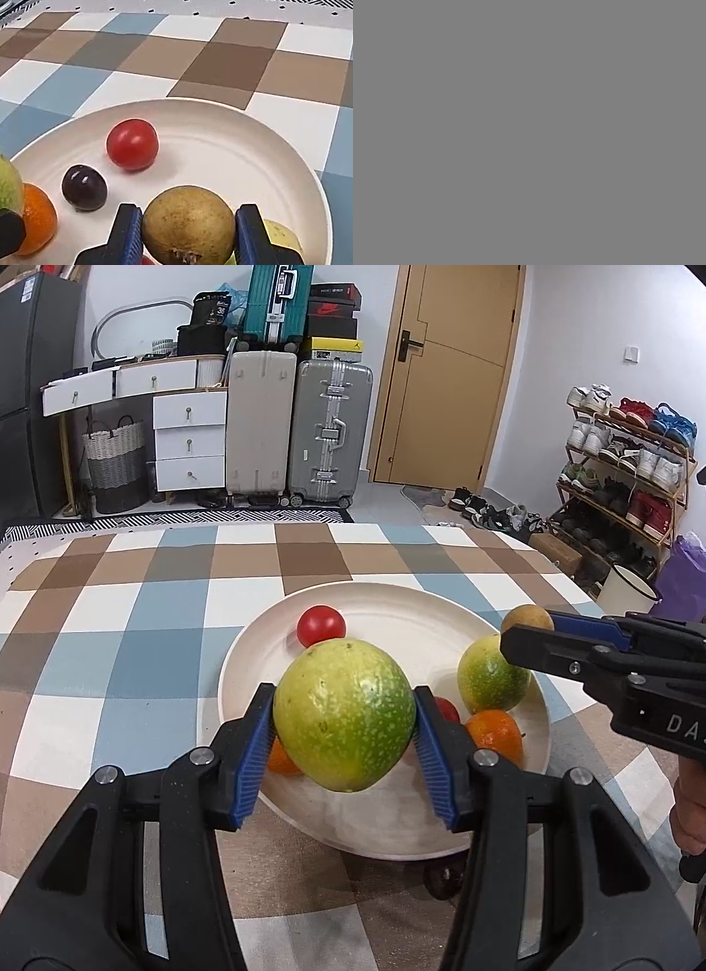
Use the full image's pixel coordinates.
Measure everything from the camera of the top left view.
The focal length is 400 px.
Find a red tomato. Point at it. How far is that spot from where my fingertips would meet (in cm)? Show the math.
Where the fingertips would meet: pixel (190, 229), depth ≈ 12.9 cm
Red tomato: pixel (131, 143), depth ≈ 25.9 cm
Forward = object depth - fingertip depth = 25.9 - 12.9 = 13.0 cm
Right of the fingertips ≈ -3.7 cm
Down from the fingertips ≈ -2.1 cm
Straight-line distance = √(forward² + right² + down²) = √(13.0² + (-3.7)² + (-2.1)²) = 13.7 cm
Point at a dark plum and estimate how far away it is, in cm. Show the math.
Location: (84, 187)
Opposite edges: (67, 171), (102, 206)
Size in pixels = √((102 - 67)² + (206 - 171)²) = 49 px
Actual size ≈ 3.2 cm
Distance from the camera = focal length · actual size / size in pixels = 400 · 3.2 / 49 = 26.1 cm
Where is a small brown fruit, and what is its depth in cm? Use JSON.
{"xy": [188, 231], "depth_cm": 11.7}
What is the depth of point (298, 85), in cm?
32.9
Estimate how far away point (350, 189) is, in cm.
23.9
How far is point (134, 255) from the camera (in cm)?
10.2
